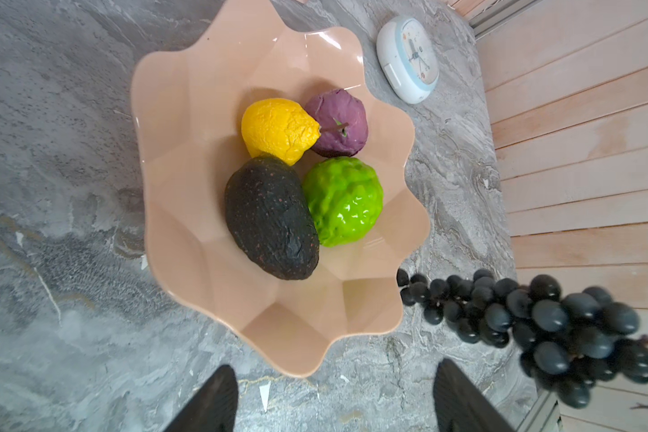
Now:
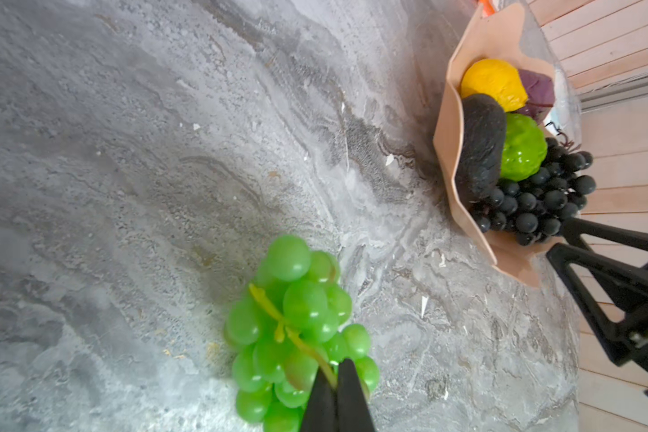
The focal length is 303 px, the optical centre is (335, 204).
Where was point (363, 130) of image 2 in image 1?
[78, 248]
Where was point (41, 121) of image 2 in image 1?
out of view
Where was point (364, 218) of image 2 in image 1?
[116, 360]
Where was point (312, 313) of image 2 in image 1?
out of view
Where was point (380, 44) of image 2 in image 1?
[79, 113]
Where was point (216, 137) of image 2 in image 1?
out of view
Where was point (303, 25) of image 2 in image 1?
out of view
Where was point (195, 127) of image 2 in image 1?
out of view
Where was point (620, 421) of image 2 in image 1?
hidden
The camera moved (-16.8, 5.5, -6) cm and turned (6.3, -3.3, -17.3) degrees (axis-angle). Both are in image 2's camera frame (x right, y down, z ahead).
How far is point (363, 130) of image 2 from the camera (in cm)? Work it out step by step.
In image 1: (78, 248)
Lens distortion: small
With the camera's turn undone = (78, 248) rotated by (-6.3, 3.3, 17.3) degrees = (98, 206)
Parallax in x = 98 - 363 = -265 px
Pixels from centre = 98 - 335 = -237 px
Depth = (focal length × move right - pixels from centre × move ahead) / parallax = (303 × (-16.8) - (-237) × (-6)) / (-265) = (-5090.4 - 1422) / (-265) = -6512.4 / (-265) = 24.6 cm
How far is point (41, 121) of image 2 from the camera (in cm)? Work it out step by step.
In image 1: out of view, so can't triangulate
Depth ≈ 12.7 cm
